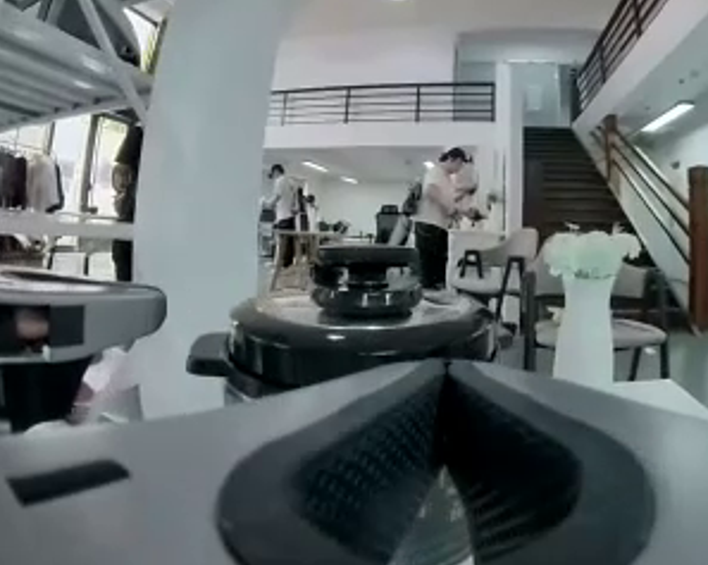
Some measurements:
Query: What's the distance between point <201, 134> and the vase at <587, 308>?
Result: approximately 2.8 ft
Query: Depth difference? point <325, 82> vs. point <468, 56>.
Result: approximately 2.8 ft
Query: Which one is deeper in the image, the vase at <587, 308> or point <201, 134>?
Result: point <201, 134>
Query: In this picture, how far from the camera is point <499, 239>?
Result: approximately 8.4 ft
